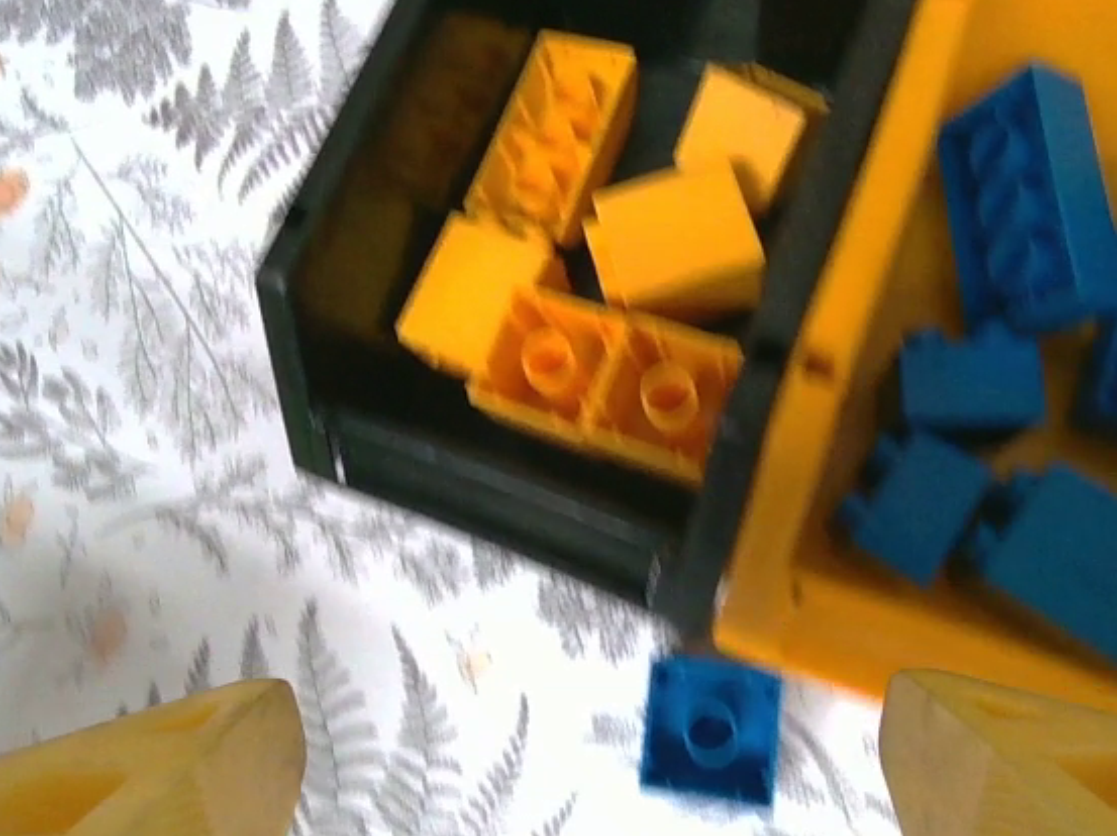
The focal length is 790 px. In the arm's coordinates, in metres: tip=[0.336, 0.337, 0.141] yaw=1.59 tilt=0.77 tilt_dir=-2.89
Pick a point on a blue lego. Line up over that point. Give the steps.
Blue lego: at (1035, 241)
Going straight down, the gripper lands at: (681, 684)
Gap right in the picture ≈ 0.094 m
Gap up in the picture ≈ 0.101 m
Picture right, in the arm's axes = (cos(yaw), sin(yaw)) = (cos(1.59), sin(1.59)) = (-0.019, 1.000)
Picture up, in the arm's axes = (-sin(yaw), cos(yaw)) = (-1.000, -0.019)
Move = gap right × picture right + gap up × picture up = 0.094 × (-0.019, 1.000) + 0.101 × (-1.000, -0.019) = (-0.103, 0.092) m
Target = tip + move = (0.336, 0.337) + (-0.103, 0.092) = (0.233, 0.429) m
Distance to move = √((-0.103)² + 0.092²) = 0.138 m
Lined up before moving (within 0.02 m)? 0.138 ≥ 0.02, so no
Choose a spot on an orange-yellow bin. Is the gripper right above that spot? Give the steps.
Orange-yellow bin: at (1111, 7)
Going straight down, the gripper lands at: (681, 684)
Gap right in the picture ≈ 0.111 m
Gap up in the picture ≈ 0.147 m
Picture right, in the arm's axes = (cos(yaw), sin(yaw)) = (cos(1.59), sin(1.59)) = (-0.019, 1.000)
Picture up, in the arm's axes = (-sin(yaw), cos(yaw)) = (-1.000, -0.019)
Move = gap right × picture right + gap up × picture up = 0.111 × (-0.019, 1.000) + 0.147 × (-1.000, -0.019) = (-0.149, 0.108) m
Target = tip + move = (0.336, 0.337) + (-0.149, 0.108) = (0.187, 0.445) m
Distance to move = √((-0.149)² + 0.108²) = 0.184 m
Lined up (within 0.02 m)? 0.184 ≥ 0.02, so no
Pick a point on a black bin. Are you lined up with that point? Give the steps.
Black bin: at (810, 3)
Going straight down, the gripper lands at: (681, 684)
Gap right in the picture ≈ 0.048 m
Gap up in the picture ≈ 0.178 m
Picture right, in the arm's axes = (cos(yaw), sin(yaw)) = (cos(1.59), sin(1.59)) = (-0.019, 1.000)
Picture up, in the arm's axes = (-sin(yaw), cos(yaw)) = (-1.000, -0.019)
Move = gap right × picture right + gap up × picture up = 0.048 × (-0.019, 1.000) + 0.178 × (-1.000, -0.019) = (-0.179, 0.045) m
Target = tip + move = (0.336, 0.337) + (-0.179, 0.045) = (0.157, 0.382) m
Distance to move = √((-0.179)² + 0.045²) = 0.185 m
Lined up (within 0.02 m)? 0.185 ≥ 0.02, so no
